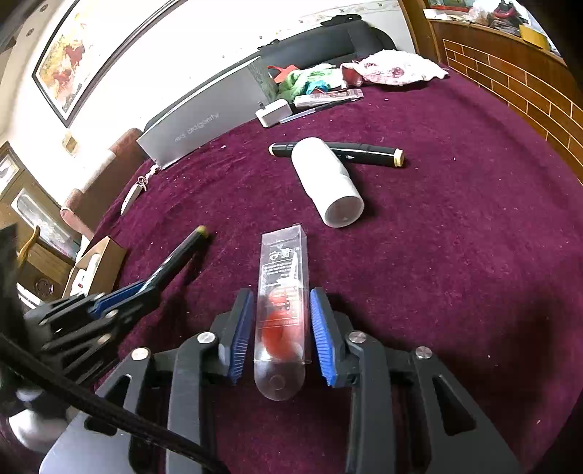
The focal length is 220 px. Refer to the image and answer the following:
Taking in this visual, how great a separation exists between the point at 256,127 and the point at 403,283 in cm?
32.9

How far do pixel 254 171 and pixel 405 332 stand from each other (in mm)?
221

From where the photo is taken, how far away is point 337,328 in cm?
8.1

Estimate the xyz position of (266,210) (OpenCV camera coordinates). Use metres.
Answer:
(-0.012, -0.025, 0.198)

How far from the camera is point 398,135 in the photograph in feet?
0.594

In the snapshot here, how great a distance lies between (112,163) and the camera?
1246mm

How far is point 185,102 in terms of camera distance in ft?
1.059

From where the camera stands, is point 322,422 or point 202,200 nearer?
point 322,422

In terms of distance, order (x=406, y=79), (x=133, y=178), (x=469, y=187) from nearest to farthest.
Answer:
(x=469, y=187) → (x=406, y=79) → (x=133, y=178)

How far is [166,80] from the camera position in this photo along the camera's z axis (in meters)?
1.239

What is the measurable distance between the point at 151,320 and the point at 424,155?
0.954ft

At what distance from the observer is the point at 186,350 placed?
0.068 m

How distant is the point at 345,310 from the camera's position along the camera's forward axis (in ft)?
0.383

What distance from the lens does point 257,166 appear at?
25.3 cm

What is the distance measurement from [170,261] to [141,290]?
1.47 inches

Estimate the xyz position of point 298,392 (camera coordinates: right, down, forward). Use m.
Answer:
(0.010, 0.081, 0.099)

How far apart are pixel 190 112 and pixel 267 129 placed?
0.163 meters

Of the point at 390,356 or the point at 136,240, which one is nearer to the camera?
the point at 390,356

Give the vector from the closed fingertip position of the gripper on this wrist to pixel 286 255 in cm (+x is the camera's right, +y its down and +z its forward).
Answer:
(0.3, -2.7, 0.4)

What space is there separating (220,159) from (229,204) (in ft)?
0.431

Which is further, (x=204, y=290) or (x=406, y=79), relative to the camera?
(x=406, y=79)

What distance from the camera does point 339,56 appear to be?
0.959m

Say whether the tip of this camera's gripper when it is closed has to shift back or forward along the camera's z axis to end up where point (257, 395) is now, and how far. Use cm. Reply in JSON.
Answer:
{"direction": "back", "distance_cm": 2.3}

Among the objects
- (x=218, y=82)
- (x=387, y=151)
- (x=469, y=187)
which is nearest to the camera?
(x=469, y=187)

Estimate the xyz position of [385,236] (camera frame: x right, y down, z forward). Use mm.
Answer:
(67, -2, 132)

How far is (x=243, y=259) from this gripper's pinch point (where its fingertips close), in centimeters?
5.8

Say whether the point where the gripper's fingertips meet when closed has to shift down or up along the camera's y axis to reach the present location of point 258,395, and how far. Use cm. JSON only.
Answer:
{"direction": "down", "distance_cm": 5.3}
